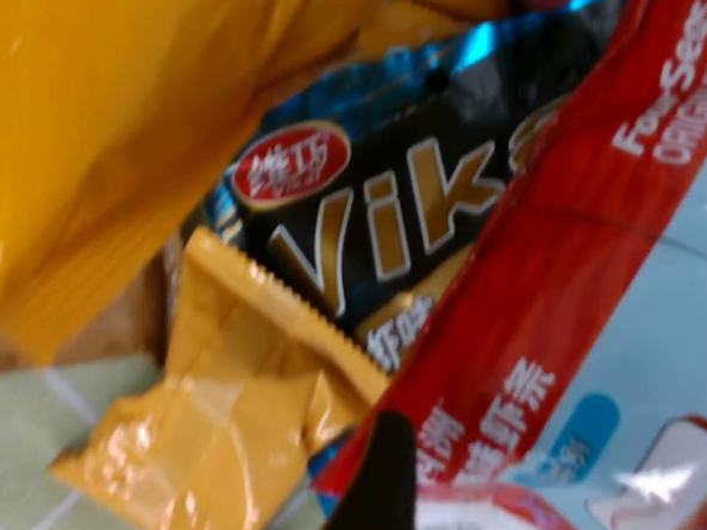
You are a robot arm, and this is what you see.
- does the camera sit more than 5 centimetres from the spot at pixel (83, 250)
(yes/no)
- Yes
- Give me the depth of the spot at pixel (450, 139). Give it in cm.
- Approximately 20.9 centimetres
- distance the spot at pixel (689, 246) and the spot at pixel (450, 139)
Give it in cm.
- Approximately 8.5 centimetres
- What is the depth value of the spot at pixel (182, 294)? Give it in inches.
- Approximately 7.8 inches
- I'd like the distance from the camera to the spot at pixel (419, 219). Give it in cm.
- Approximately 20.3 centimetres
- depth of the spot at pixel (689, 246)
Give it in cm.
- Approximately 14.1 centimetres
